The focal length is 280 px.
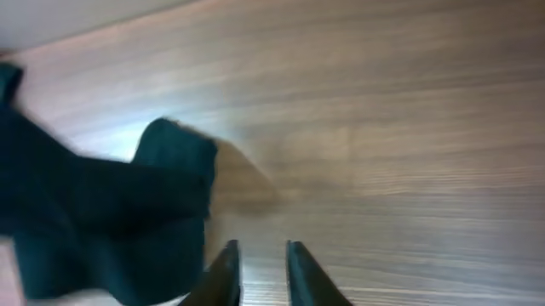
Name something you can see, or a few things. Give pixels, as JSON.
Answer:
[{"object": "clothes", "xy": [101, 212]}]

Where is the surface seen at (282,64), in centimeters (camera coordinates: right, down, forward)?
(2.0, -14.4, 45.2)

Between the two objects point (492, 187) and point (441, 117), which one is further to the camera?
point (441, 117)

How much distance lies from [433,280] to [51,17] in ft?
2.662

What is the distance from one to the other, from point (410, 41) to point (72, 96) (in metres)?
0.654

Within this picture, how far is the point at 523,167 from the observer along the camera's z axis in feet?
1.086

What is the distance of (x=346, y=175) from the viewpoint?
1.279 ft

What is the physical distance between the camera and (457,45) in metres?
0.378

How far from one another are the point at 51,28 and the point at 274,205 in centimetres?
62.3

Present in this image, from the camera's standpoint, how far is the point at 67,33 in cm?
61.4

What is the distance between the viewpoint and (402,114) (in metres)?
0.383

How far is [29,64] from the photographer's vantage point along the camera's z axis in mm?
647

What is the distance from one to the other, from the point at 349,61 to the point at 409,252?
28.1cm

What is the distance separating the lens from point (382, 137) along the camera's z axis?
1.264 ft

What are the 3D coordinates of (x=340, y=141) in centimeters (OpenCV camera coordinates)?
(10.2, -1.5, 40.1)

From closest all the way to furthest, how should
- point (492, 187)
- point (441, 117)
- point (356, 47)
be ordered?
point (492, 187), point (441, 117), point (356, 47)

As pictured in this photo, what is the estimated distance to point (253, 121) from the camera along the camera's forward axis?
447 millimetres

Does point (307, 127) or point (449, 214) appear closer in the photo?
point (449, 214)
